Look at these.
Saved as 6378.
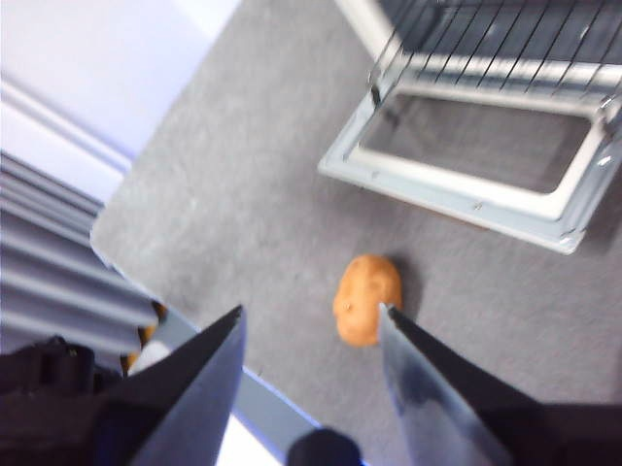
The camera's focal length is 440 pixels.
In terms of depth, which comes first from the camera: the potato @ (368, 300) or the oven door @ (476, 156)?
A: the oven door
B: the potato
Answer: B: the potato
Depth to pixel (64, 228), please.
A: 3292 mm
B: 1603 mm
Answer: B: 1603 mm
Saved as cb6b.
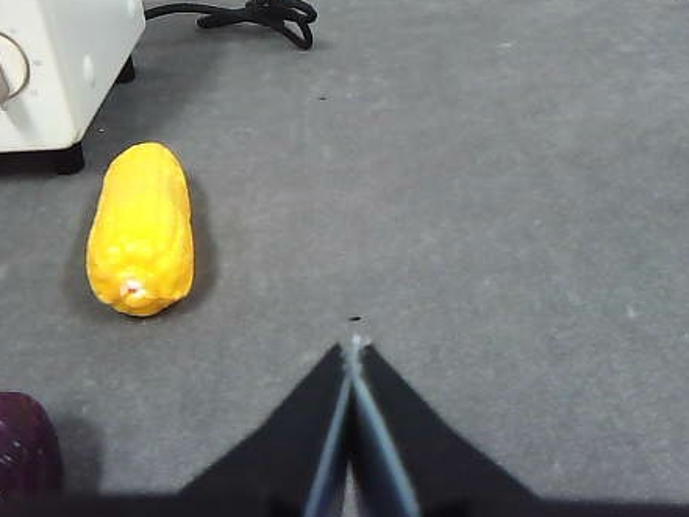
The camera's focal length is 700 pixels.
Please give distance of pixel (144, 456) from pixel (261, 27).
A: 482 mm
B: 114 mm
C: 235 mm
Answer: A: 482 mm
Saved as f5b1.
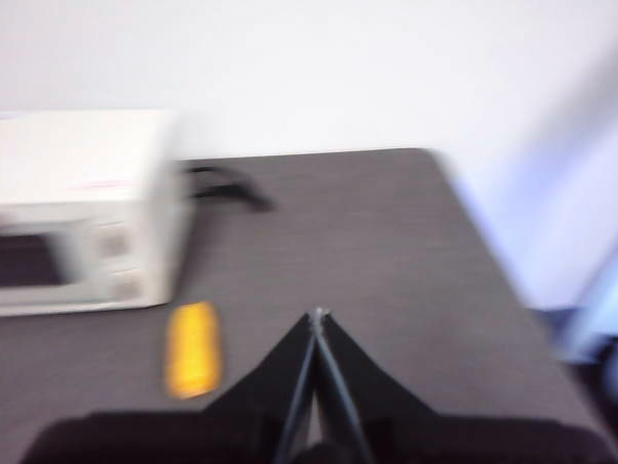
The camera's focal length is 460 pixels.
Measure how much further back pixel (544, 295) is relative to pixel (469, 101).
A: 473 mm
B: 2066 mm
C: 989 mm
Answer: A: 473 mm
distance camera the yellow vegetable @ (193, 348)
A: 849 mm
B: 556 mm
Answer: B: 556 mm
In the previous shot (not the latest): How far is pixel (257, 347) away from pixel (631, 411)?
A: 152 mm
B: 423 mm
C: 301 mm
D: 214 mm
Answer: A: 152 mm
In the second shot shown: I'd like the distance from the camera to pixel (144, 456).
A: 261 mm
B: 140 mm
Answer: A: 261 mm
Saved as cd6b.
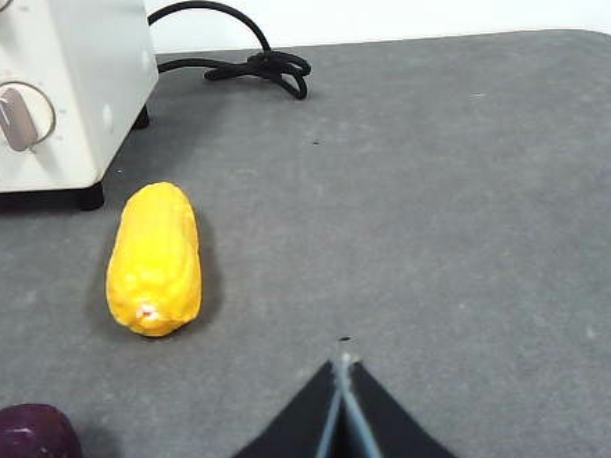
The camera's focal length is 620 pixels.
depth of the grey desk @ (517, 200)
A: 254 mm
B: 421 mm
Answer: B: 421 mm
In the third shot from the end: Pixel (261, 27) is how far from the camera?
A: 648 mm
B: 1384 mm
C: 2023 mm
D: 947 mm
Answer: A: 648 mm
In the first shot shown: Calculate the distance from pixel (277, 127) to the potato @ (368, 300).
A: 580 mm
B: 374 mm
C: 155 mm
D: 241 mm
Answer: B: 374 mm
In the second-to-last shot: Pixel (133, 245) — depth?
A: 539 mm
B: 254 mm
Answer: A: 539 mm
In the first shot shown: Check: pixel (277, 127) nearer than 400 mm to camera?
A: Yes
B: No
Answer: B: No
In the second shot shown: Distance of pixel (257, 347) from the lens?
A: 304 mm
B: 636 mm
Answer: A: 304 mm
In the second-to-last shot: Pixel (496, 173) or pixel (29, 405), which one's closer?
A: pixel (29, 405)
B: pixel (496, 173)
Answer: A: pixel (29, 405)
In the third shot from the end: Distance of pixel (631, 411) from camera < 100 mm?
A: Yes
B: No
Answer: B: No
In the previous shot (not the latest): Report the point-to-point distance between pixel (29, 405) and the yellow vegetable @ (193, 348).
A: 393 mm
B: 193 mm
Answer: B: 193 mm
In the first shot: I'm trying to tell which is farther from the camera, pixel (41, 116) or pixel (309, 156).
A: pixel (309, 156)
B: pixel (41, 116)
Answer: B: pixel (41, 116)
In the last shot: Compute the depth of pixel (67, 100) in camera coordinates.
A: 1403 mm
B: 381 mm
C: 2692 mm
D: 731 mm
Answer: B: 381 mm
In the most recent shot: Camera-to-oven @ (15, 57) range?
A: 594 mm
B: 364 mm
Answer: B: 364 mm
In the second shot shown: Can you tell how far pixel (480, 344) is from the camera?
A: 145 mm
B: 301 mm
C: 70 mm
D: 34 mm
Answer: B: 301 mm
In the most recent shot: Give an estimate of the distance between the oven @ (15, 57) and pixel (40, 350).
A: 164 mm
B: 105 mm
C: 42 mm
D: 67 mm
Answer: A: 164 mm
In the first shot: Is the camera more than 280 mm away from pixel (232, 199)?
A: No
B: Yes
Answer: B: Yes
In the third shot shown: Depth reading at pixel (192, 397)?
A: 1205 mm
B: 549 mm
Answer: B: 549 mm
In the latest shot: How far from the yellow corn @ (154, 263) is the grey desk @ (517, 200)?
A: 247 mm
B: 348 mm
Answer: A: 247 mm
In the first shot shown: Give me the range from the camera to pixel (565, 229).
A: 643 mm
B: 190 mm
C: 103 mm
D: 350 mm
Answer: D: 350 mm
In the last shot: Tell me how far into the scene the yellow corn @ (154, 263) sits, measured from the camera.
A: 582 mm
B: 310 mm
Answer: B: 310 mm
